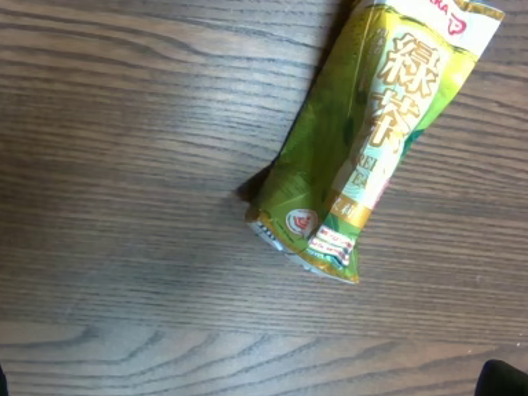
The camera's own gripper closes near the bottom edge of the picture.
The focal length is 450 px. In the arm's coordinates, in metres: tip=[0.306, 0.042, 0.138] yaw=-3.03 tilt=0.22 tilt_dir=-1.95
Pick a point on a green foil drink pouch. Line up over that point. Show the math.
Green foil drink pouch: at (413, 40)
Going straight down, the gripper lands at: (202, 217)
Error right in the picture ≈ 0.080 m
Error up in the picture ≈ 0.084 m
Picture right, in the arm's axes = (cos(yaw), sin(yaw)) = (cos(-3.03), sin(-3.03)) = (-0.994, -0.111)
Picture up, in the arm's axes = (-sin(yaw), cos(yaw)) = (0.111, -0.994)
Move = error right * picture right + error up * picture up = 0.080 * (-0.994, -0.111) + 0.084 * (0.111, -0.994) = (-0.070, -0.092) m
Goal = tip + move = (0.306, 0.042) + (-0.070, -0.092) = (0.236, -0.050) m
Distance to move = sqrt((-0.070)^2 + (-0.092)^2) = 0.116 m
Already lined up (within 0.02 m)? 0.116 >= 0.02, so no
